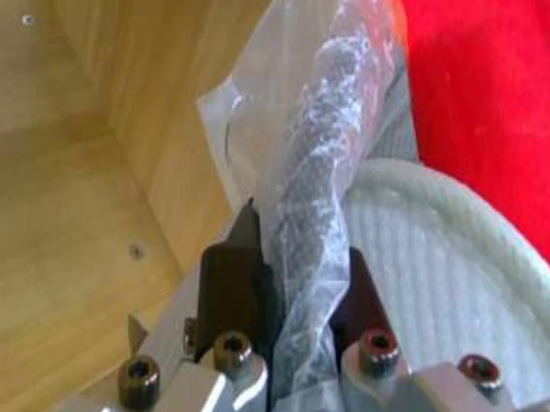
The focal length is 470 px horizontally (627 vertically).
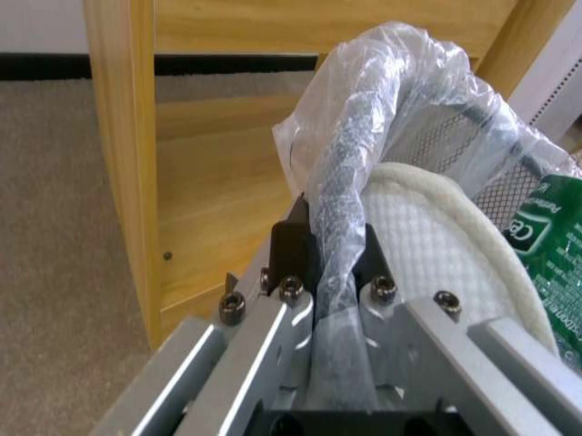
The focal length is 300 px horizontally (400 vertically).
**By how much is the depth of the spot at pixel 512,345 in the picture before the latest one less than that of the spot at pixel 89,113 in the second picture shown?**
21.5 inches

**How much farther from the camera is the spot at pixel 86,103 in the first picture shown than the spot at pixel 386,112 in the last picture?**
12.8 inches

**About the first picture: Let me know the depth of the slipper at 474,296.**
6.6 inches

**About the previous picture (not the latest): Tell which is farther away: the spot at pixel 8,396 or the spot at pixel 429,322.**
the spot at pixel 8,396

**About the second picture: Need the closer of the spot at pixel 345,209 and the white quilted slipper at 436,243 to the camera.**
the spot at pixel 345,209

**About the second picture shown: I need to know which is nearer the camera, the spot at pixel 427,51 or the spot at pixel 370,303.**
the spot at pixel 370,303

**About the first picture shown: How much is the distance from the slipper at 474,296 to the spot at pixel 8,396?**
11.8 inches

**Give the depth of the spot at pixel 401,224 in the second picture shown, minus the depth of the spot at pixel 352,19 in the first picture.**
1.1 inches

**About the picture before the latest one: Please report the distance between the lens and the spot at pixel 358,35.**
6.2 inches

